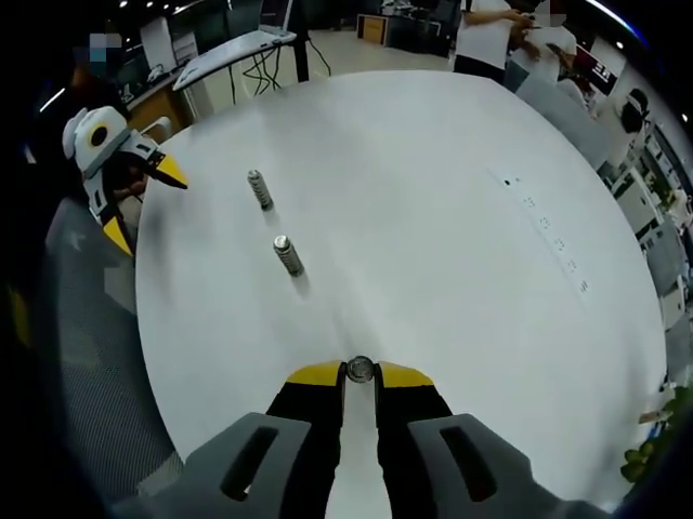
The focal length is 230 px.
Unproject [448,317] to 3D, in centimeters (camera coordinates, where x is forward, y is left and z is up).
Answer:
(21.2, -9.5, -5.3)

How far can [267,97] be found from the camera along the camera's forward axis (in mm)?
401

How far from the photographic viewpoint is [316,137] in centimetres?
32.2

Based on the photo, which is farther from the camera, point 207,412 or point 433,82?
point 433,82

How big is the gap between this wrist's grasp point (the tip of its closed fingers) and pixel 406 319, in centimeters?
9.8

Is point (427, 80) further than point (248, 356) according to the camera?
Yes

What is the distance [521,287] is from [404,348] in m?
0.17

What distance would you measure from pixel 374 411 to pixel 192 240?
287 mm

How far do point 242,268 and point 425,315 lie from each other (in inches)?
7.75

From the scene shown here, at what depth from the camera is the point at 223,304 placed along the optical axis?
0.694 ft

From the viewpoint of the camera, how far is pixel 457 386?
183 mm

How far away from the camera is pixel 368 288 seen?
22.3 cm

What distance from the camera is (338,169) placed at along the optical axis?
0.29 m

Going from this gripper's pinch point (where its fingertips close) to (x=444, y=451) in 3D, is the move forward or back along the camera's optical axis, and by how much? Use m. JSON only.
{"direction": "back", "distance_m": 0.082}

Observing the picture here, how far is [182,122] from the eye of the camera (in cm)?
130.9

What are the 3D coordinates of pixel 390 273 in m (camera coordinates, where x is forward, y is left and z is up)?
(0.231, -0.037, -0.009)

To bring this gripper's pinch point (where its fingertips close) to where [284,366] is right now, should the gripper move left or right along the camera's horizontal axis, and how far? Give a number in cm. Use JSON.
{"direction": "left", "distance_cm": 6.8}

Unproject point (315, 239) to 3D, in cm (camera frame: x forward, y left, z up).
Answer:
(24.5, 4.2, 2.7)

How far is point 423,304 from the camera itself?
21.8cm

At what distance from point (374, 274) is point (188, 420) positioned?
264 millimetres

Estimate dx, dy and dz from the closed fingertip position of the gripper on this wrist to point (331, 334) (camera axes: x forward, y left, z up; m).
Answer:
(0.079, 0.025, -0.003)

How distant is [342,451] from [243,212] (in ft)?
0.94

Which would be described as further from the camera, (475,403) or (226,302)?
(226,302)

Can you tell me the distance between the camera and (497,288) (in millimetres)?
225

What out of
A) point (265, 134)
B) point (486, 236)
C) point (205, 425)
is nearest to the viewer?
point (205, 425)

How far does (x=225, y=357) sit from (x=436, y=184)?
12.92 inches

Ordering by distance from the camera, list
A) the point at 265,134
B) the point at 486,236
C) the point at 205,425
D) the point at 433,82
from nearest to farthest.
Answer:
the point at 205,425 < the point at 486,236 < the point at 265,134 < the point at 433,82
